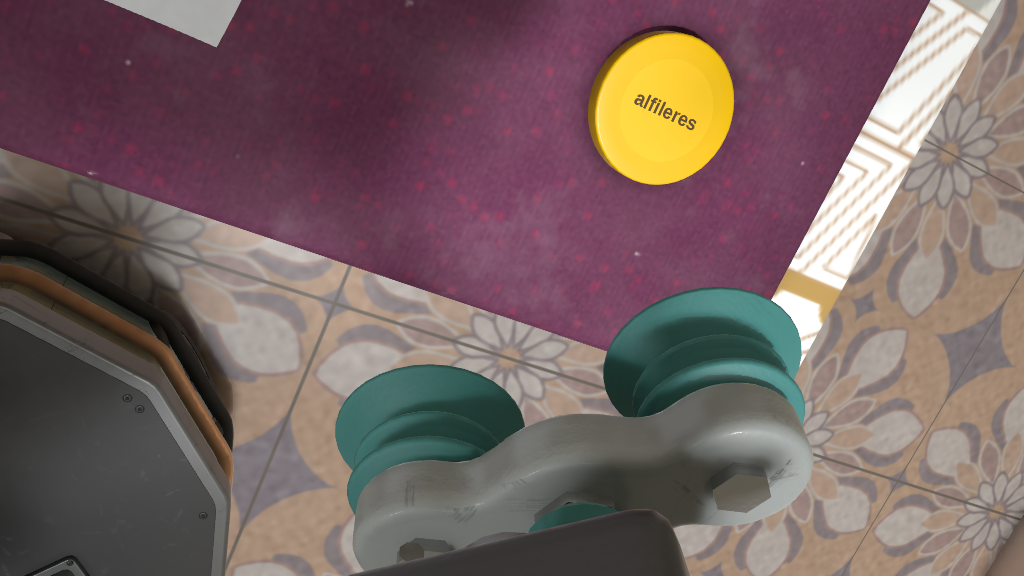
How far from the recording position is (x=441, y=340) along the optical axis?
1183mm

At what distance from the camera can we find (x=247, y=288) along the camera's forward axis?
3.564 ft

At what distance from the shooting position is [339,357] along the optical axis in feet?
3.777

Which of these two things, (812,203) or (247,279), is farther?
(247,279)

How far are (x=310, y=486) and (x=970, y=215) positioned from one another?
41.08 inches

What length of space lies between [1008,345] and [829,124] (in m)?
1.330

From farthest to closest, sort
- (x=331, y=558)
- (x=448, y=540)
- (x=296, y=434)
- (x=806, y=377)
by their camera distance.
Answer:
(x=806, y=377), (x=331, y=558), (x=296, y=434), (x=448, y=540)

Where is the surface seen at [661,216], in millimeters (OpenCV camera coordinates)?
(57, -27, 341)

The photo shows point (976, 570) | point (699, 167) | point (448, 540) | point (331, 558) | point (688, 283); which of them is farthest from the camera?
point (976, 570)

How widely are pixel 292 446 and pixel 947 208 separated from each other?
1.005 meters

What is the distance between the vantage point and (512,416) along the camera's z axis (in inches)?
6.02

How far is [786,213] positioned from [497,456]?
0.254 m

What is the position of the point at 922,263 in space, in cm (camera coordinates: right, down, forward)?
(62.2, -3.7, 136.2)

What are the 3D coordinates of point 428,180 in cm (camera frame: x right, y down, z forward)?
(-2.9, -3.7, 31.0)

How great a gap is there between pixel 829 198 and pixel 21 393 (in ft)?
2.389

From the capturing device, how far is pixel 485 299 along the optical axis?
33.3 centimetres

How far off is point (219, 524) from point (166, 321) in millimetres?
228

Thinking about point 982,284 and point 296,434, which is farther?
point 982,284

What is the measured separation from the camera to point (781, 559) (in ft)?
4.916

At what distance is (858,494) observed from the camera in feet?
4.907

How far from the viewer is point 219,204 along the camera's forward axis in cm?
29.4

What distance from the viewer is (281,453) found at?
1.176m
